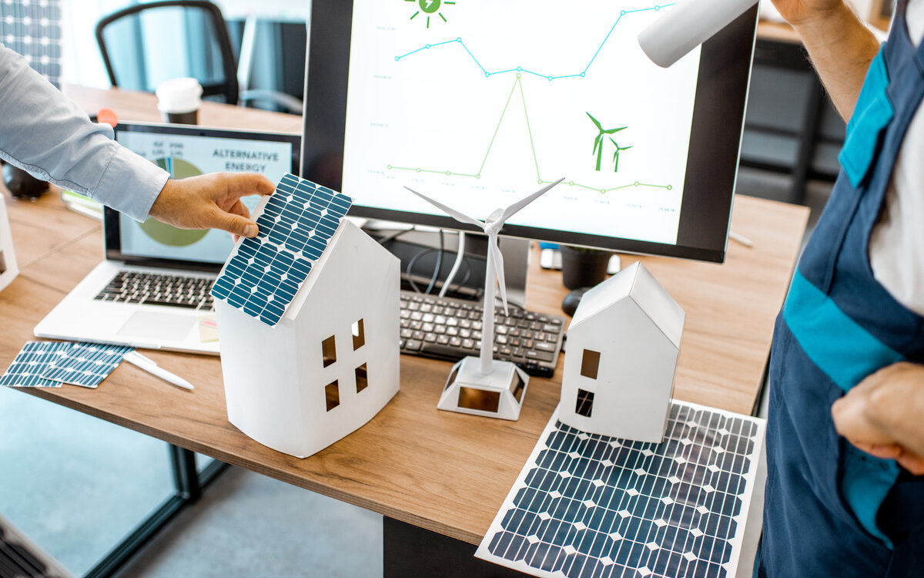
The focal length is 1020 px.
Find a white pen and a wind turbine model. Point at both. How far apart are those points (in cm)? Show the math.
White pen: at (156, 370), depth ~ 135.0 cm
Wind turbine model: at (486, 371), depth ~ 131.5 cm
Difference across the image ~ 43.6 cm
Depth difference = 135.0 - 131.5 = 3.5 cm
Distance = sqrt(difference across the image**2 + depth difference**2) = sqrt(43.6**2 + 3.5**2) = 43.7 cm
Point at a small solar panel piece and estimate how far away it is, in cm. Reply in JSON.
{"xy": [282, 249], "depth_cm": 118.1}
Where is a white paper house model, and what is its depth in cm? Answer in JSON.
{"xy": [310, 334], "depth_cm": 115.1}
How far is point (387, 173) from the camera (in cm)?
137.6
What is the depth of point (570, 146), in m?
1.302
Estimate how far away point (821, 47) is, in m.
1.194
